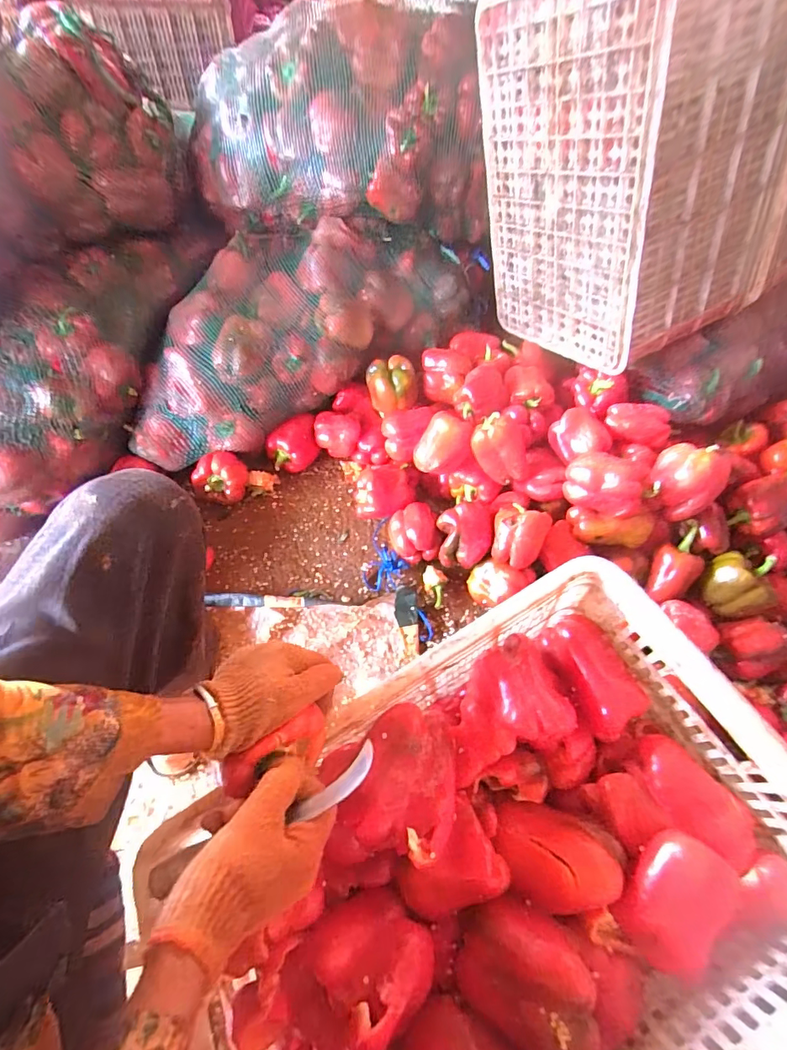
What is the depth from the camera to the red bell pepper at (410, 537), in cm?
82.8
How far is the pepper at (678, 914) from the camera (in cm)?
40.6
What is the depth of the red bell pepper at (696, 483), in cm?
76.0
